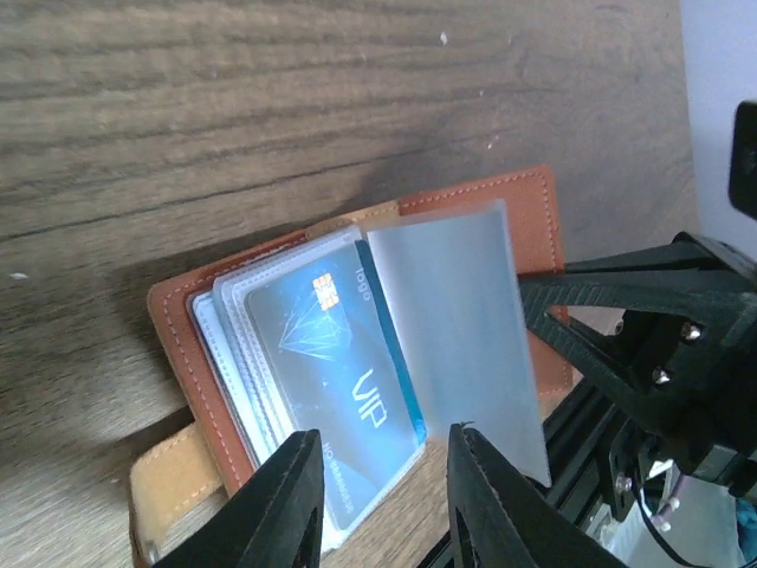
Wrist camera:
If the blue card seen at (322, 320) and the leather seen at (526, 189) were packed in a box in reverse order from how the photo shows them, which side would the blue card seen at (322, 320) be on, left or right? Return JSON. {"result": "right"}
Splitting the picture with one vertical line so the blue card seen at (322, 320) and the leather seen at (526, 189) land on different sides, which side gets the leather seen at (526, 189): right or left? Return JSON. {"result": "right"}
